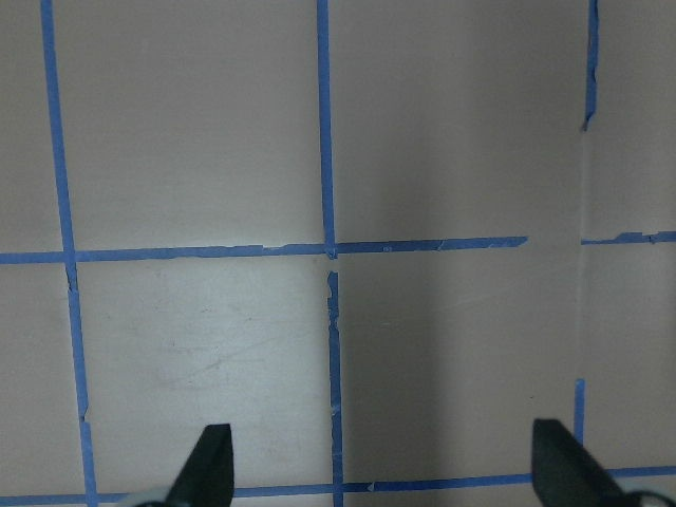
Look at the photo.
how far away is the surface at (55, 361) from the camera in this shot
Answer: Around 461 mm
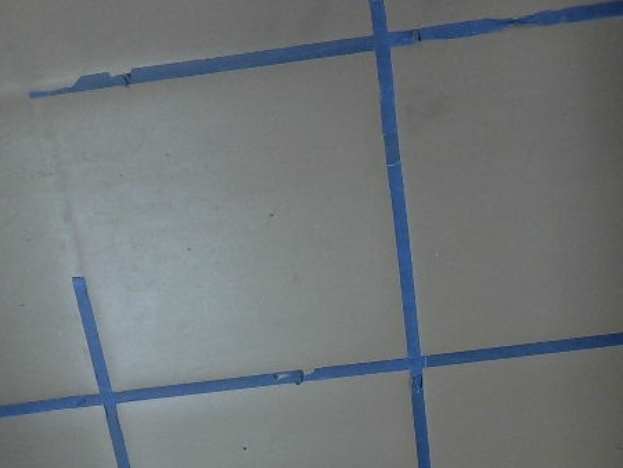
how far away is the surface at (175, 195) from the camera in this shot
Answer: Around 481 mm
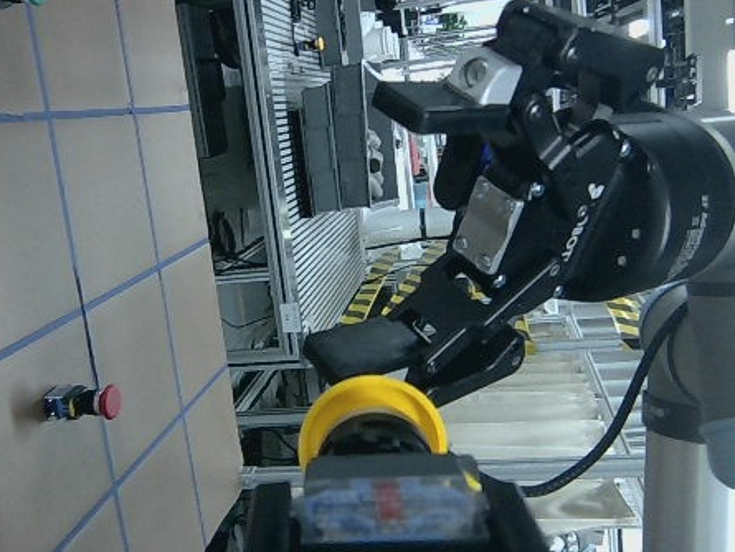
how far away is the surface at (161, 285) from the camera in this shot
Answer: Around 1186 mm
